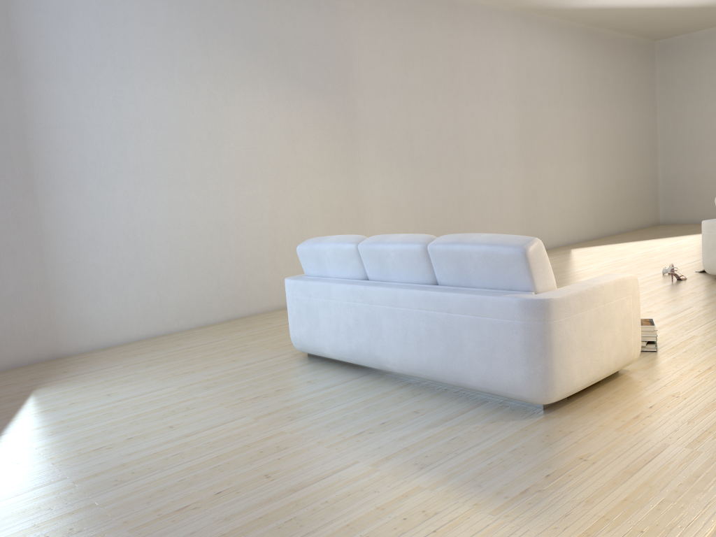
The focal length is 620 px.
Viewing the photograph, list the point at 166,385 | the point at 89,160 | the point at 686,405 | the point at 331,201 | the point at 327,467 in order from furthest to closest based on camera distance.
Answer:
the point at 331,201
the point at 89,160
the point at 166,385
the point at 686,405
the point at 327,467

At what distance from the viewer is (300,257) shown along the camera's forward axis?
431 cm

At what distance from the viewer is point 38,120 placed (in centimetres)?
488

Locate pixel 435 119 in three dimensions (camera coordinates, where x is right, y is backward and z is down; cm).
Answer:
(100, -795, -191)

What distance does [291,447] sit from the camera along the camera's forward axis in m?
2.82

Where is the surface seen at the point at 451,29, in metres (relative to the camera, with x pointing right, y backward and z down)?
(1.22, -8.09, -3.12)

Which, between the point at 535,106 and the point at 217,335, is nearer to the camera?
the point at 217,335

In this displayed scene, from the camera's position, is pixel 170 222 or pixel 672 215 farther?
pixel 672 215

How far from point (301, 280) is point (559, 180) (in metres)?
6.94

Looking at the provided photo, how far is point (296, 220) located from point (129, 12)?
2473 mm

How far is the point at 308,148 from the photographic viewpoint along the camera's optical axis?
6.63 metres

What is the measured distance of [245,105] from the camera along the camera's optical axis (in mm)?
6097

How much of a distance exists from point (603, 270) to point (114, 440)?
5.80 metres

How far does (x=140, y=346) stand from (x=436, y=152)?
4.51 m

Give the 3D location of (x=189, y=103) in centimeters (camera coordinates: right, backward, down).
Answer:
(-155, -571, -152)

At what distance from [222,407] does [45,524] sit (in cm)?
125

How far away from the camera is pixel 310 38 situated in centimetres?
660

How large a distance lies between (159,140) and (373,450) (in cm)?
389

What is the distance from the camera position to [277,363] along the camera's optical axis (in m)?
4.29

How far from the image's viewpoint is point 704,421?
272 cm

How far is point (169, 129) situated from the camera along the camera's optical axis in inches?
220

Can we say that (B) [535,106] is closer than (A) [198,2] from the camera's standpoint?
No

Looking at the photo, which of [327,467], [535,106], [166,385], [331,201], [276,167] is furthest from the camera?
[535,106]
